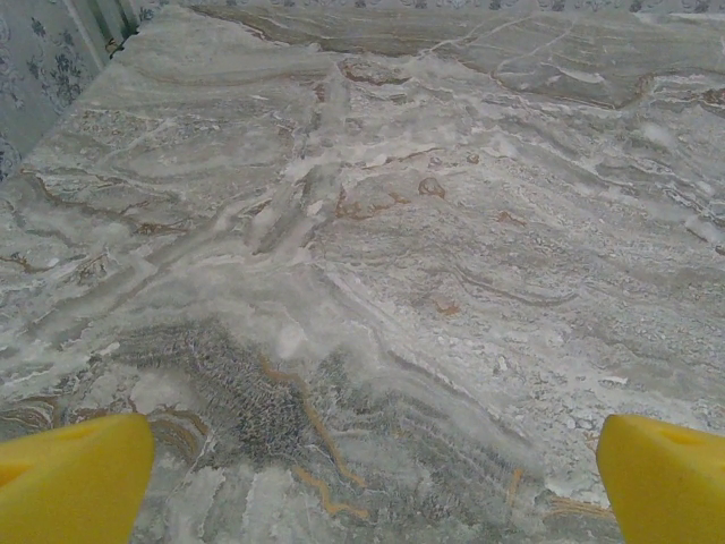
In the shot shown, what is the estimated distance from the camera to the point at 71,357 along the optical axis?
176mm

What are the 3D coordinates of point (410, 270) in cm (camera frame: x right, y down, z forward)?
(1.9, -0.1, 19.9)

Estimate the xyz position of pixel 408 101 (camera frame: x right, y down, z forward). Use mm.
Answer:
(26, -109, 283)

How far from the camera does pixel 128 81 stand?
0.308 metres

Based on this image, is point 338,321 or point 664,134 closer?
point 338,321

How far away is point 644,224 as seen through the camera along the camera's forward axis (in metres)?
0.212

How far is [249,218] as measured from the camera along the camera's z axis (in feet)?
0.728

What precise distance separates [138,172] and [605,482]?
25.5 centimetres

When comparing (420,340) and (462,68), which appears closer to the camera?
(420,340)

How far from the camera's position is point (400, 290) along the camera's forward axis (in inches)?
7.56

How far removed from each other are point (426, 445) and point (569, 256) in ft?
0.360

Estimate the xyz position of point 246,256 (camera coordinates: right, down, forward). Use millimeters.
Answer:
(-56, -7, 206)

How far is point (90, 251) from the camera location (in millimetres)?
211

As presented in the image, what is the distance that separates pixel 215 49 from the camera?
0.335m

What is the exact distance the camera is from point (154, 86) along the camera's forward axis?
0.303 m

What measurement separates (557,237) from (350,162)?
0.115 meters

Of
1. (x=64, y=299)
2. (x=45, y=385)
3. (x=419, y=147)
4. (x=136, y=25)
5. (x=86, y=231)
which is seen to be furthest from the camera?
(x=136, y=25)

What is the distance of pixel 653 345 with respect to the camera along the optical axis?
0.173 metres

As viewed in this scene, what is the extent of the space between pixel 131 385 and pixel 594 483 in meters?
0.167

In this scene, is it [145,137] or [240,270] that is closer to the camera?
[240,270]

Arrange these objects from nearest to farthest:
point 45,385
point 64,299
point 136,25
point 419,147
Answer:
point 45,385
point 64,299
point 419,147
point 136,25

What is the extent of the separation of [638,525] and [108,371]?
6.95 inches

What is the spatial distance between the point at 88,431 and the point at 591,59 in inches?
14.19
